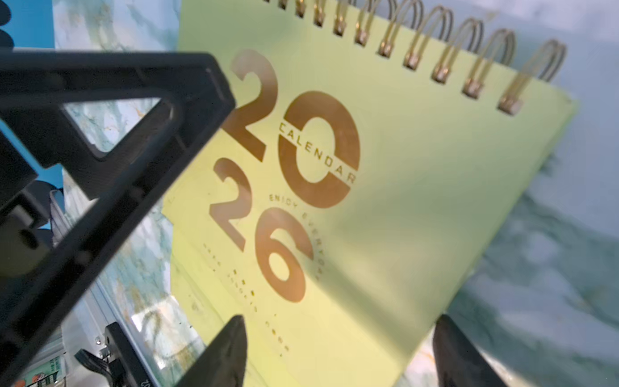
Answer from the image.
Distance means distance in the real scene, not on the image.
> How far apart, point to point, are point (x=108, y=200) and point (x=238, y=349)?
Somewhere around 5.1 centimetres.
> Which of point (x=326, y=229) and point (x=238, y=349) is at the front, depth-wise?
That's point (x=238, y=349).
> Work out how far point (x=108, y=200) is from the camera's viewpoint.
Maybe 7.3 centimetres.
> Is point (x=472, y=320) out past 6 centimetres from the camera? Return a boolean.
true
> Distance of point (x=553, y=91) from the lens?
Around 6.6 centimetres.
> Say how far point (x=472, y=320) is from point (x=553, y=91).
Just about 7.0 centimetres.
